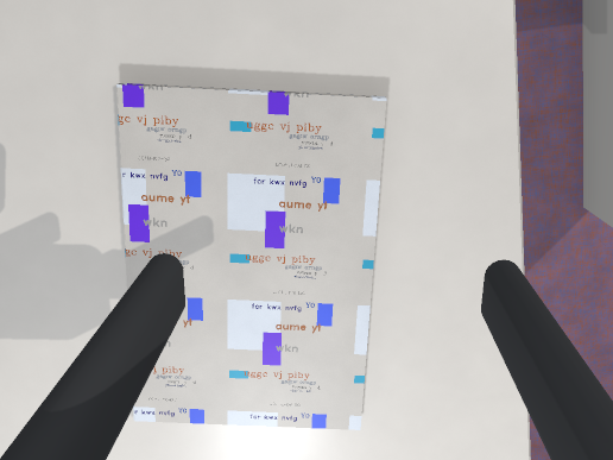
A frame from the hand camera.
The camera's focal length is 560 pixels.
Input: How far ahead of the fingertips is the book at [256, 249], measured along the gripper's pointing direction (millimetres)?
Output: I'd say 203 mm.
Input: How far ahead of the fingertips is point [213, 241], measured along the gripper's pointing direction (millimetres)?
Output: I'd say 203 mm.
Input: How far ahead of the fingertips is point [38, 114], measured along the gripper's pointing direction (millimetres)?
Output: I'd say 212 mm.
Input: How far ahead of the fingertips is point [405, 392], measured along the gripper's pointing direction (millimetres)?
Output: I'd say 212 mm.
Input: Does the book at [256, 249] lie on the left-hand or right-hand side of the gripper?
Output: Hmm, left.
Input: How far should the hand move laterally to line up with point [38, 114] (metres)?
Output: 0.188 m to the left, more or less.
